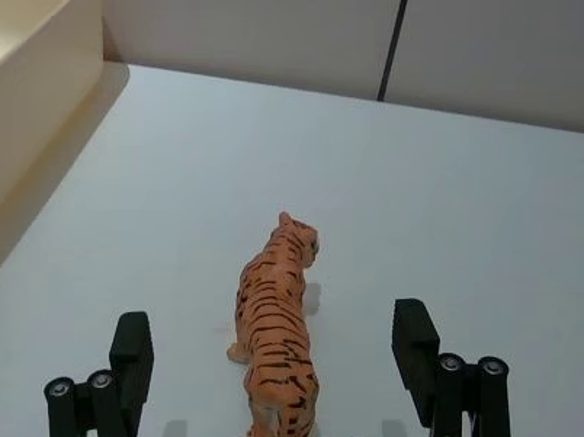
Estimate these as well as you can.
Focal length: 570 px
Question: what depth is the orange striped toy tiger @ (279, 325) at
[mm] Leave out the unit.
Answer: 196

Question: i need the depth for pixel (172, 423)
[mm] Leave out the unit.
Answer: 228

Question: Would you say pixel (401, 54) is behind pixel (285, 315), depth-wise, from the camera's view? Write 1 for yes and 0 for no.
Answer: 1

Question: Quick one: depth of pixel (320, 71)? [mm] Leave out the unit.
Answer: 427

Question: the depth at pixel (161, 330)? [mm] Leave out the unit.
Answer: 258

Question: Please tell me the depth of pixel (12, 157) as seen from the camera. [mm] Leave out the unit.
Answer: 283

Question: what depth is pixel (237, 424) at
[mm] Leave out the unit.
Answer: 232

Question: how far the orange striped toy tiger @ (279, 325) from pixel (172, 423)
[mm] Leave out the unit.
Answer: 71

